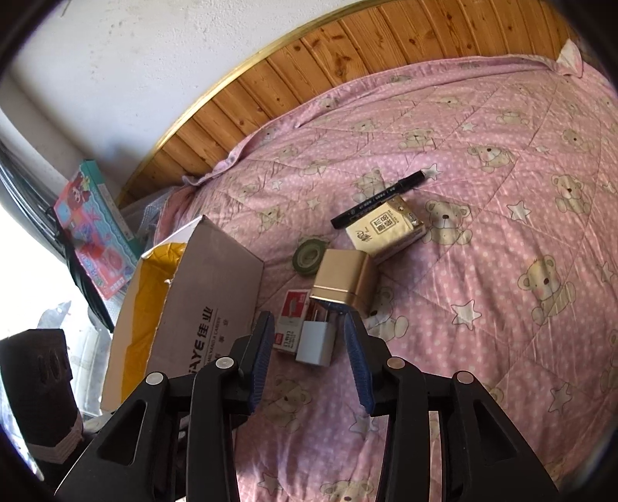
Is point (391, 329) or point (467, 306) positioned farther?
point (391, 329)

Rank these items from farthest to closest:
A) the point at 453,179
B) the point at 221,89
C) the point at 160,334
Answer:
the point at 221,89 → the point at 453,179 → the point at 160,334

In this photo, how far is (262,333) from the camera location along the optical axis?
0.099 meters

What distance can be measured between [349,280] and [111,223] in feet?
2.738

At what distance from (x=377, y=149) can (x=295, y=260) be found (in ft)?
0.728

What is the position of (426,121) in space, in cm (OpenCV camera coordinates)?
(20.1, -22.5, 31.3)

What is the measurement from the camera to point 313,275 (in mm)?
286

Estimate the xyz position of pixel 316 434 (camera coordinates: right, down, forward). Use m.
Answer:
(0.010, 0.168, 0.178)

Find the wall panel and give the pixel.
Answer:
(367,50)

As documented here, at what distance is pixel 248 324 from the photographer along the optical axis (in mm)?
291

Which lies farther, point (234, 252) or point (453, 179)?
point (234, 252)

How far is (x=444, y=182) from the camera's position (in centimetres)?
24.2

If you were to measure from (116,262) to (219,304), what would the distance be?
0.719 metres

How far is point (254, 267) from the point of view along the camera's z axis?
1.072ft

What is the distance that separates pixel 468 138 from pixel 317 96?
35.8cm

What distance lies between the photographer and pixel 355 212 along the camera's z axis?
0.286 meters

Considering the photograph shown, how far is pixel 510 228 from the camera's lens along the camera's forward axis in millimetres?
170

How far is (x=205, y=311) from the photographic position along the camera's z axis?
0.239 m
